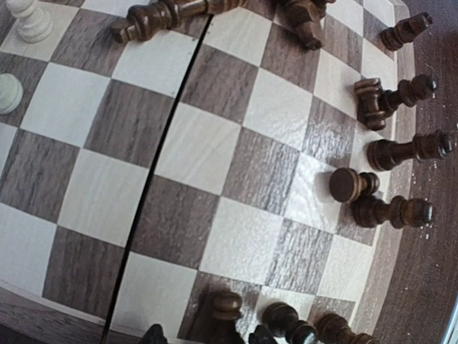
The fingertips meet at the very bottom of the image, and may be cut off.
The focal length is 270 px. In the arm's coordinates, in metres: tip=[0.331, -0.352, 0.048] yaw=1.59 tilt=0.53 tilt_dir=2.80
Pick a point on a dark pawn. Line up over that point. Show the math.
Dark pawn: pixel (282, 321)
Spot straight below the gripper: (206, 332)
Error right in the image: about 0.031 m
Error up in the image: about 0.002 m
Image right, in the arm's axes = (cos(yaw), sin(yaw)) = (cos(1.59), sin(1.59)) = (-0.019, 1.000)
Image up, in the arm's axes = (-sin(yaw), cos(yaw)) = (-1.000, -0.019)
Move = error right * image right + error up * image up = 0.031 * (-0.019, 1.000) + 0.002 * (-1.000, -0.019) = (-0.003, 0.031) m
New position = tip + move = (0.331, -0.352) + (-0.003, 0.031) = (0.328, -0.321) m
Length of the move = sqrt((-0.003)^2 + 0.031^2) = 0.031 m
Lined up to begin with (within 0.02 m)? 0.031 >= 0.02, so no
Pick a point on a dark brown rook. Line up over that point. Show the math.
Dark brown rook: pixel (334, 330)
Spot straight below the gripper: (206, 332)
Error right in the image: about 0.062 m
Error up in the image: about -0.009 m
Image right, in the arm's axes = (cos(yaw), sin(yaw)) = (cos(1.59), sin(1.59)) = (-0.019, 1.000)
Image up, in the arm's axes = (-sin(yaw), cos(yaw)) = (-1.000, -0.019)
Move = error right * image right + error up * image up = 0.062 * (-0.019, 1.000) + (-0.009) * (-1.000, -0.019) = (0.008, 0.062) m
New position = tip + move = (0.331, -0.352) + (0.008, 0.062) = (0.339, -0.290) m
Length of the move = sqrt(0.008^2 + 0.062^2) = 0.063 m
Lined up to begin with (within 0.02 m)? 0.063 >= 0.02, so no
